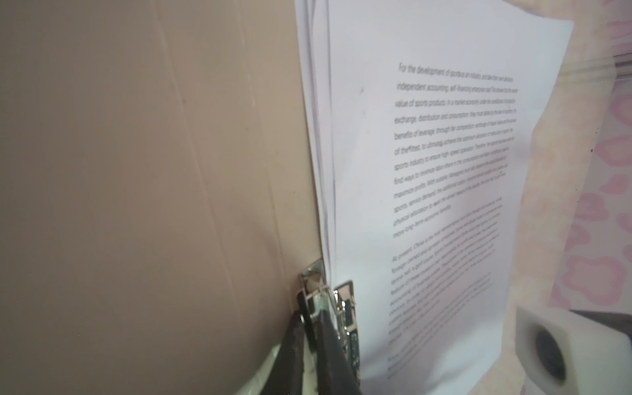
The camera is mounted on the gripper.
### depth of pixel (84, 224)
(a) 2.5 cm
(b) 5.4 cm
b

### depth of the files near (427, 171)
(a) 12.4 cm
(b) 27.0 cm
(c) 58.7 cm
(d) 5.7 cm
a

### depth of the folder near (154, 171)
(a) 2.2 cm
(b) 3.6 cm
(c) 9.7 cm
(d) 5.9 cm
d

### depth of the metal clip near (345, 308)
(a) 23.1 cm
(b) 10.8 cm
b

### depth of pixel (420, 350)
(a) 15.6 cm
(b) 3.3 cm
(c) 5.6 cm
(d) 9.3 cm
a

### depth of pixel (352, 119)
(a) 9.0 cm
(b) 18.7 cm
a

